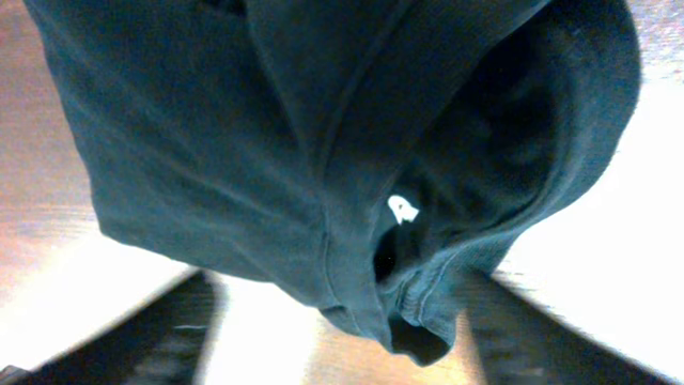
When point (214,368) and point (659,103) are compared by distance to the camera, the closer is point (659,103).
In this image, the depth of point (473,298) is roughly 3.2 in.
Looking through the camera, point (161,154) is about 4.5 in away.
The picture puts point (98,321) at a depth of 15.3 in.
